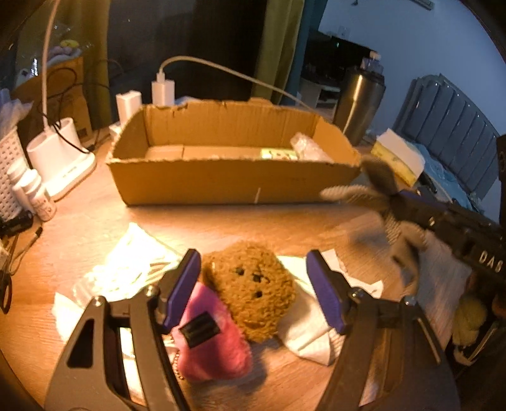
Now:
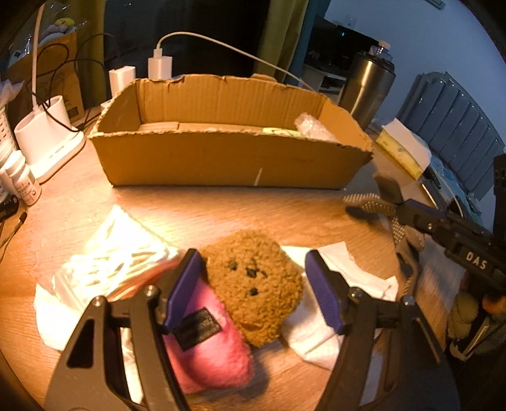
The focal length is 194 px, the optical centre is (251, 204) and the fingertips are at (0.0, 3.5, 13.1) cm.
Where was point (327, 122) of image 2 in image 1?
[320, 140]
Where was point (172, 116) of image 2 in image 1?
[176, 139]
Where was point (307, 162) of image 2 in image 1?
[300, 180]
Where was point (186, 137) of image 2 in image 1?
[192, 164]
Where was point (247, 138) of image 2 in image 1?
[246, 163]
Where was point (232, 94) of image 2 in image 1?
[231, 118]
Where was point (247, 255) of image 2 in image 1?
[253, 263]
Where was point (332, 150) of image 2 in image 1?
[322, 169]
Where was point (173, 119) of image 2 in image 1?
[178, 142]
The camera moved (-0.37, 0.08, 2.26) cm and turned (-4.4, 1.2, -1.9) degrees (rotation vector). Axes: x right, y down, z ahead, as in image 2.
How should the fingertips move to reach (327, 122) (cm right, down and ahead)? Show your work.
Same point in image 1: (320, 140)
Lens distortion: too large to triangulate
Estimated depth ≈ 23.8 cm
Right of the camera ≈ 10.6 cm
Down from the camera ≈ -11.4 cm
Offset = (right, down, depth) - fingertips = (10.6, -11.4, 23.8) - (0.0, 3.5, 13.1) = (10.6, -14.9, 10.7) cm
If I closed now, would that point be between the fingertips? no
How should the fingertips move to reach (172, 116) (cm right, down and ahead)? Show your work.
Same point in image 1: (176, 139)
Lens distortion: too large to triangulate
Estimated depth ≈ 22.2 cm
Right of the camera ≈ -10.5 cm
Down from the camera ≈ -11.6 cm
Offset = (right, down, depth) - fingertips = (-10.5, -11.6, 22.2) - (0.0, 3.5, 13.1) = (-10.5, -15.1, 9.1) cm
If I closed now, would that point be between the fingertips? no
